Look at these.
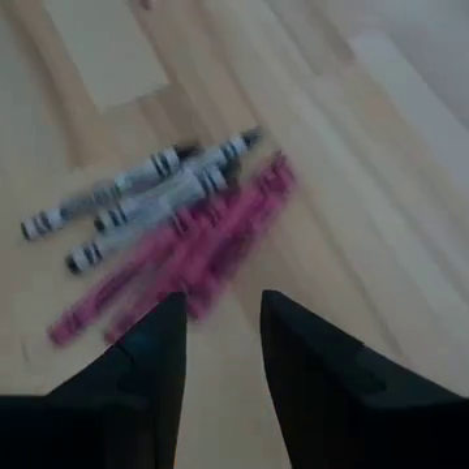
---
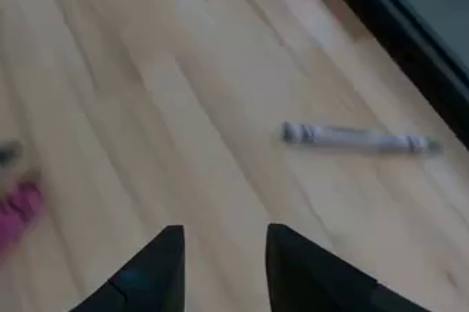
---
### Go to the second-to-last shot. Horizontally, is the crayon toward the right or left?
left

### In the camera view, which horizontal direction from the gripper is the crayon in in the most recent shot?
right

